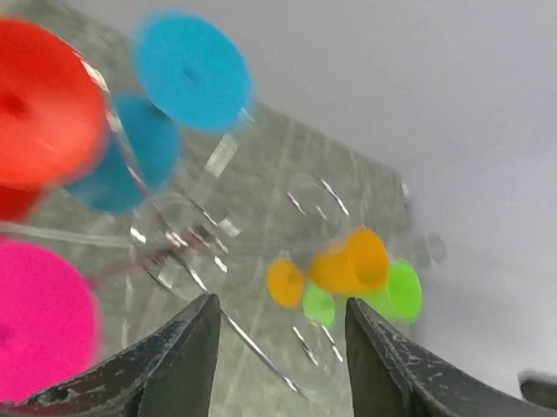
Query: Does pixel (393, 218) fall at a range of less than 0.6 m from the camera? Format: JSON
Result: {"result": false}
Query: Need depth of pixel (459, 228) from the camera. Use m. Format: JSON
Result: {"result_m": 0.987}
Query: Pixel (238, 298) vs pixel (550, 294), which is nearer the lens? Format: JSON
Result: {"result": "pixel (238, 298)"}
Query: Estimate depth: pixel (200, 45). Use m. Format: JSON
Result: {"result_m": 0.299}
